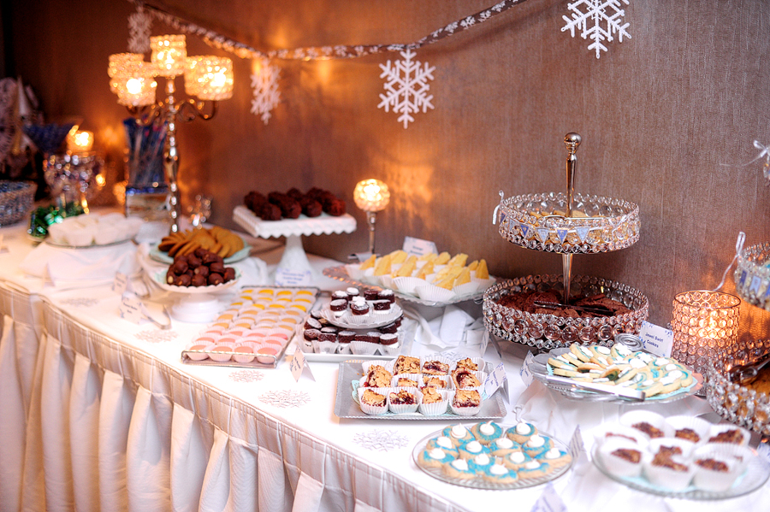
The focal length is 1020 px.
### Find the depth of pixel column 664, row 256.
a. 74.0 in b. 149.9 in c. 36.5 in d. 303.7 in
a

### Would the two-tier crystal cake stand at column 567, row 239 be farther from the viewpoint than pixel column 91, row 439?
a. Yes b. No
b

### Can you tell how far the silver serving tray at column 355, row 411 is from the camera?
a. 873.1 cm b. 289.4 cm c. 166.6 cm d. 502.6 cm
c

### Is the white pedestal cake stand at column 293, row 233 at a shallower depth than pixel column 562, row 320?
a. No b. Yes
a

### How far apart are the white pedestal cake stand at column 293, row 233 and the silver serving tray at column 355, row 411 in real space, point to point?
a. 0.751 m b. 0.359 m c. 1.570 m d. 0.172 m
a

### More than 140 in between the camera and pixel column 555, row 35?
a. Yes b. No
b

